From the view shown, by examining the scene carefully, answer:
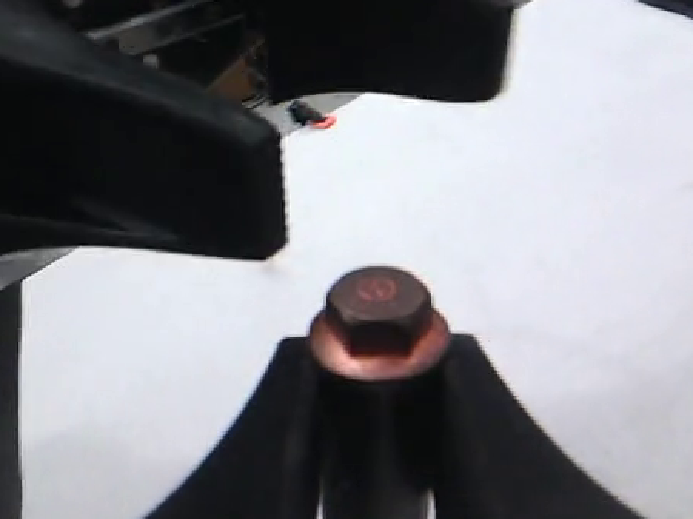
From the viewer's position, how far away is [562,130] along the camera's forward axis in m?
0.574

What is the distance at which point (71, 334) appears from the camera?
1.953 feet

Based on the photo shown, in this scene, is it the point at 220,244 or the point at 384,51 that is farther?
the point at 384,51

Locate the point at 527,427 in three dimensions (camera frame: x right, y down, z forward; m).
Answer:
(0.021, 0.019, 0.089)

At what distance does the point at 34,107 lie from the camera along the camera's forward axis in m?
0.122

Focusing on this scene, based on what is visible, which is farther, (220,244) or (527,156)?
(527,156)

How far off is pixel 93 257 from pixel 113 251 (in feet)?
0.063

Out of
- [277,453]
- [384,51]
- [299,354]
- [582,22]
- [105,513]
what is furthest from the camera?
[582,22]

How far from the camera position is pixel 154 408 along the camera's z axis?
50.6cm

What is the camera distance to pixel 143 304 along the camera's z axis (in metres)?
0.592

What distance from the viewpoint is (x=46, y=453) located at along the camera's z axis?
511 mm

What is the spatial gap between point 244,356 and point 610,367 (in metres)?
0.234

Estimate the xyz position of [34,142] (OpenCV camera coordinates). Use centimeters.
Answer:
(-5.2, -2.0, 12.7)

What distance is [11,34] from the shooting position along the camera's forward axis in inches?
4.53

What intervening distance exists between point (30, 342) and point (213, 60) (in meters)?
0.479

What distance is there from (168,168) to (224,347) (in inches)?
16.56

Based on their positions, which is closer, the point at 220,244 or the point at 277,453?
the point at 277,453

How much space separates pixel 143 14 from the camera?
17.6 cm

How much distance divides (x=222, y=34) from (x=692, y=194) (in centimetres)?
38.6

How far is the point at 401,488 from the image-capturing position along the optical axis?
0.371ft

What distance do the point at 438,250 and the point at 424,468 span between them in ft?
1.364

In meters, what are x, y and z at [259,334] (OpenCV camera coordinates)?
(-0.059, 0.051, 0.523)

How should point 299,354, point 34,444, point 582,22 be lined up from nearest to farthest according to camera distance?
point 299,354
point 34,444
point 582,22
